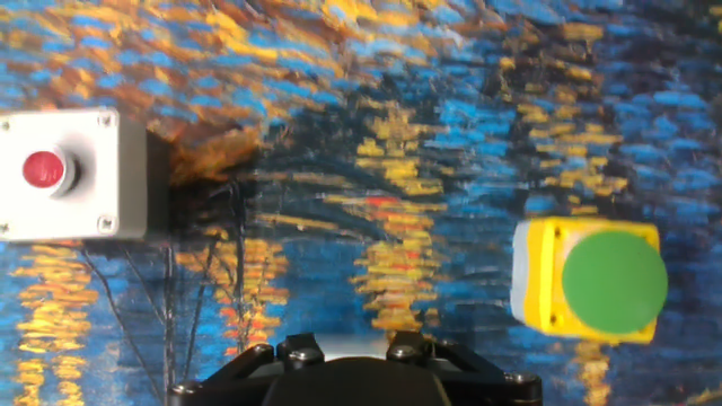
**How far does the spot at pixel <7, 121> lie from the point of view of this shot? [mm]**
Somewhere near 301 mm.

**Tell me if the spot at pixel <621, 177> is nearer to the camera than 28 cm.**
no

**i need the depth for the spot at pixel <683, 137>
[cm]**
Roughly 38.7 cm.

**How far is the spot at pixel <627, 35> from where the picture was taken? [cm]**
Approximately 39.3 cm.

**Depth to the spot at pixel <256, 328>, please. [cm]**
37.3 cm from the camera.

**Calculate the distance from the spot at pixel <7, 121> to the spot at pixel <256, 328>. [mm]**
~206 mm

